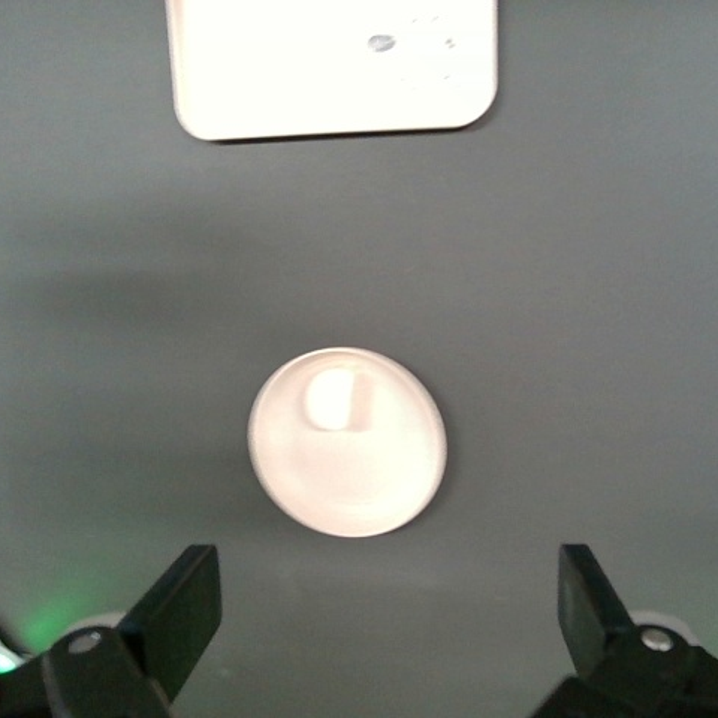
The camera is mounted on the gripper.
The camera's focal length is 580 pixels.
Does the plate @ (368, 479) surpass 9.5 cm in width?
yes
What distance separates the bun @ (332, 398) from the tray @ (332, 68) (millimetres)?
I'd say 308 mm.
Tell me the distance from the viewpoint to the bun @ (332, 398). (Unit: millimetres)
About 549 mm from the camera.
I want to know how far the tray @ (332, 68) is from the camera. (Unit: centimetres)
The tray @ (332, 68) sits about 53.4 cm away.
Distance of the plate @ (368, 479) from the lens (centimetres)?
Maybe 59.4 cm.
